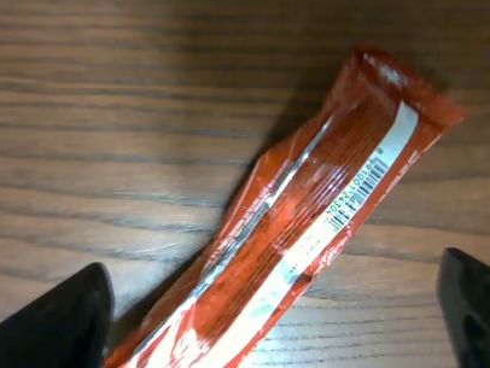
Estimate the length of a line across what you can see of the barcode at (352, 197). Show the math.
Actual size ≈ 3.0 cm
Edges: (330, 224), (382, 162)
Size in the image = √((382 - 330)² + (224 - 162)²) = 81 px
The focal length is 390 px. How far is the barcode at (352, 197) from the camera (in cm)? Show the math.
Distance from the camera = focal length · actual size / size in the image = 390 · 3.0 / 81 = 14.4 cm
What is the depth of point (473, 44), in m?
0.164
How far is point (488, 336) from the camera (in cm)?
8.1
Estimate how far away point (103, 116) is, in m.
0.158
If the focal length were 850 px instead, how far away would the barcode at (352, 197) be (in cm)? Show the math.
Distance from the camera = focal length · actual size / size in the image = 850 · 3.0 / 81 = 31.5 cm
